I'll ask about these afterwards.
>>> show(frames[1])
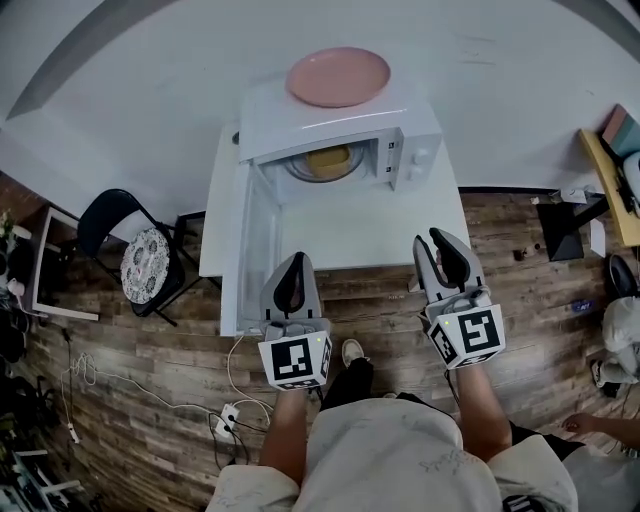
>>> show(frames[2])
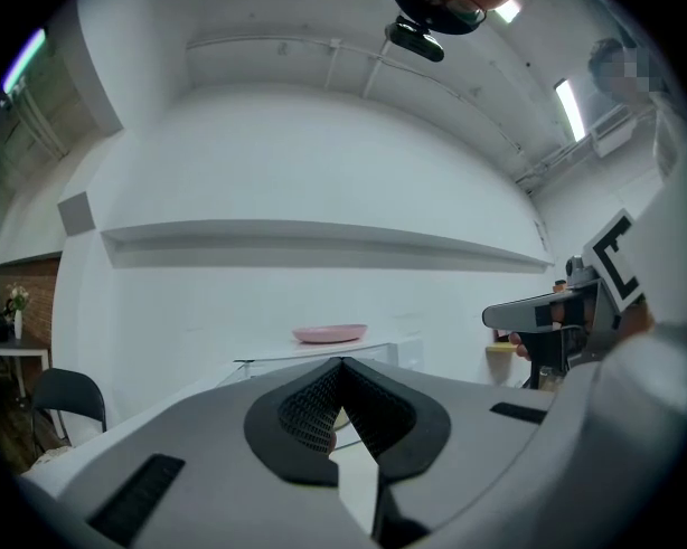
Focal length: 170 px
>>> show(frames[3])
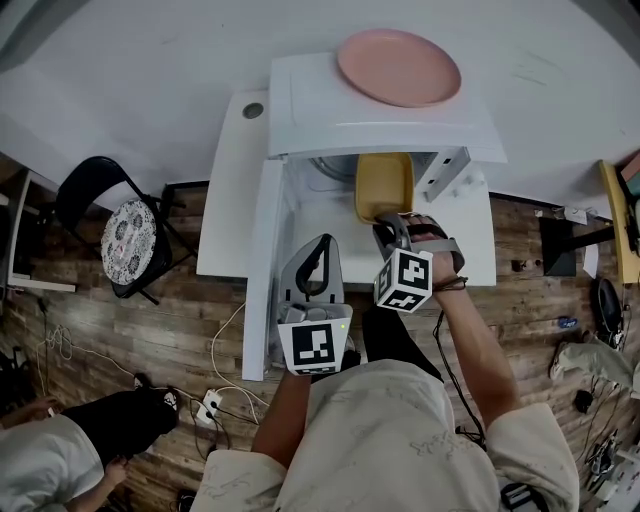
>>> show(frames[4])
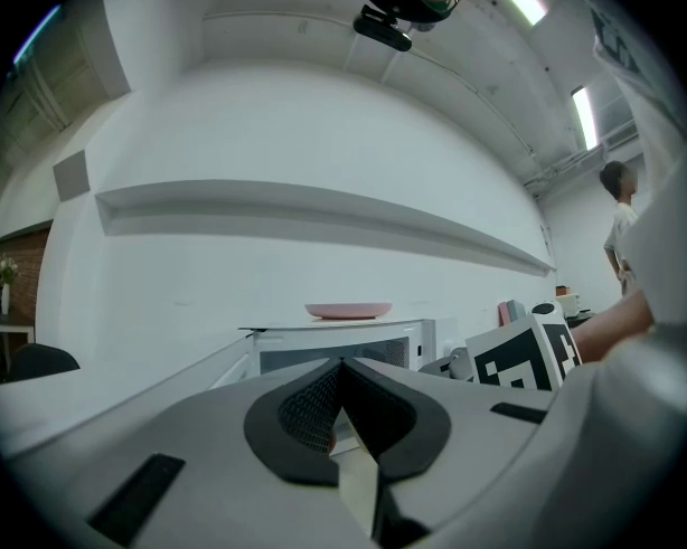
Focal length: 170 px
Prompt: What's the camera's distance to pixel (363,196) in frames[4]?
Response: The camera is 65 centimetres from pixel (363,196) in frames[4].

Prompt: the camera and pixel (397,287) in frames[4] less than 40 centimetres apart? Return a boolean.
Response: False

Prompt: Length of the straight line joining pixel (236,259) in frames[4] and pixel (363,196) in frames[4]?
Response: Estimated: 57 centimetres.

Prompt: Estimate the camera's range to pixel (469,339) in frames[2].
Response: Depth: 99 centimetres.

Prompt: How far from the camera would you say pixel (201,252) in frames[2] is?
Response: Around 67 centimetres.

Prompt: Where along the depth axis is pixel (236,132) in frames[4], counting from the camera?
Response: Roughly 53 centimetres from the viewpoint.

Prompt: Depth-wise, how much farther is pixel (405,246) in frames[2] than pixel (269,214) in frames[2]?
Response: By about 36 centimetres.

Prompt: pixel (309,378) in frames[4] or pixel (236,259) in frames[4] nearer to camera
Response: The nearer one is pixel (309,378) in frames[4].

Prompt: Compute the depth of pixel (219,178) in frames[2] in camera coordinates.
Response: Pixel (219,178) in frames[2] sits about 61 centimetres away.

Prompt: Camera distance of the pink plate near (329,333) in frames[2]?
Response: That's 42 centimetres.

